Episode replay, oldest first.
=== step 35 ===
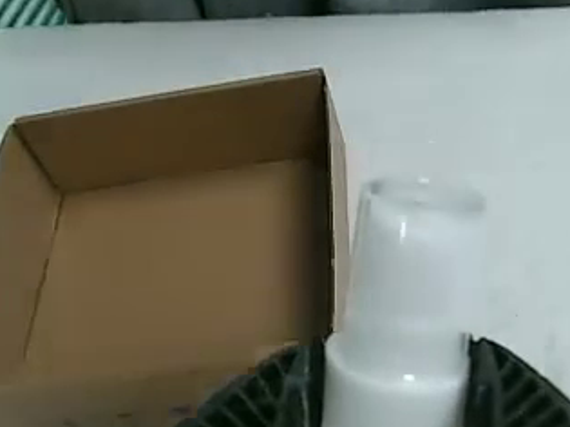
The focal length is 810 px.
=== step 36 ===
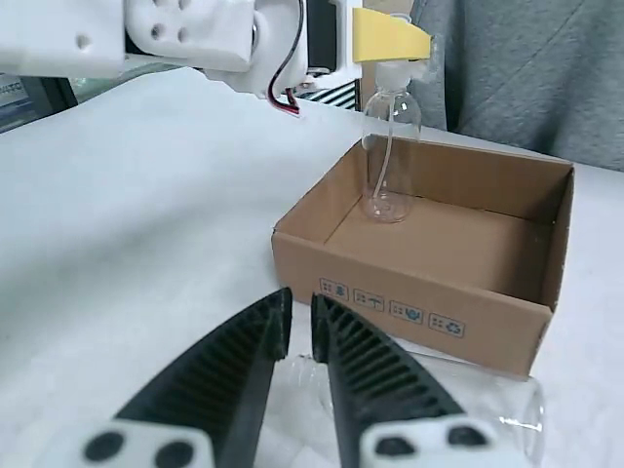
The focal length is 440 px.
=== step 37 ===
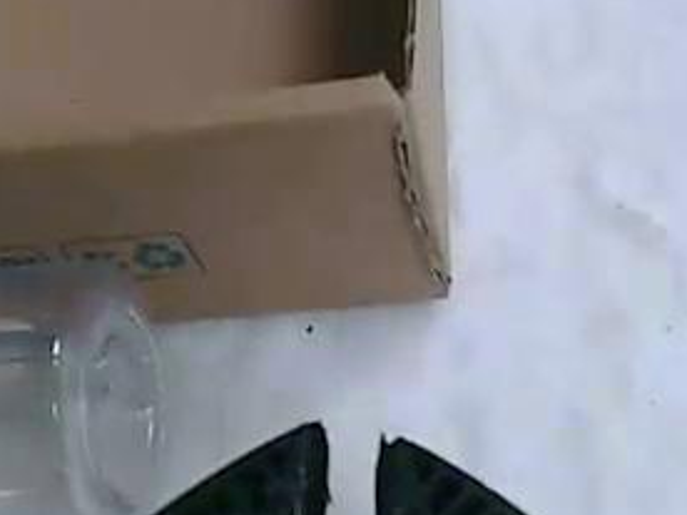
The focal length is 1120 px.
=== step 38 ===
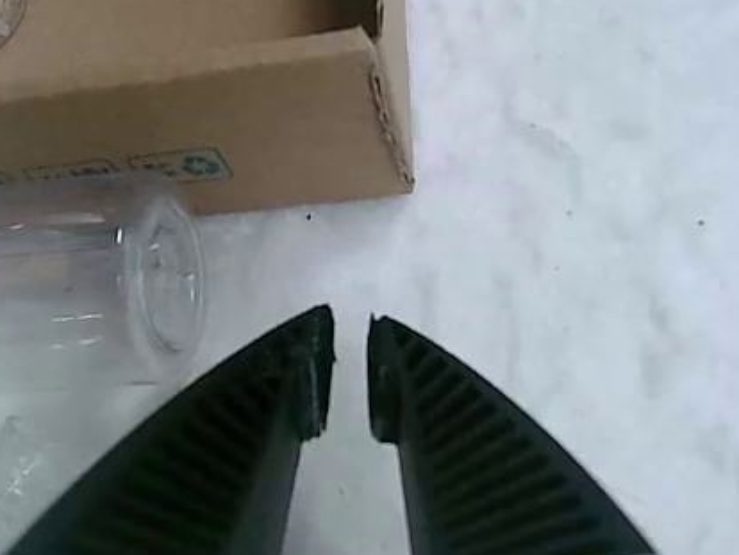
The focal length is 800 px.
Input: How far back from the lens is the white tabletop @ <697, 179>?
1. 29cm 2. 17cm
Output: 2. 17cm
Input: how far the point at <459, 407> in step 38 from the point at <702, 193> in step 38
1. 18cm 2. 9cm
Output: 2. 9cm
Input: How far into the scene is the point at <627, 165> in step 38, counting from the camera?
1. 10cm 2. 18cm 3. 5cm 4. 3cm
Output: 2. 18cm
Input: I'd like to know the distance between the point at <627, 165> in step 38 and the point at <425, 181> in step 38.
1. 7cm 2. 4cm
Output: 2. 4cm
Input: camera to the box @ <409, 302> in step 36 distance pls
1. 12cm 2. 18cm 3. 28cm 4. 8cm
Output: 3. 28cm
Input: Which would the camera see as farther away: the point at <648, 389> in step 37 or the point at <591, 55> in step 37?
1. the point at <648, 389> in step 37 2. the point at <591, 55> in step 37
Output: 2. the point at <591, 55> in step 37
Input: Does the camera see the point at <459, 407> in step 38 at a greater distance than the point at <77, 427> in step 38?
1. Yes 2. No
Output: 2. No
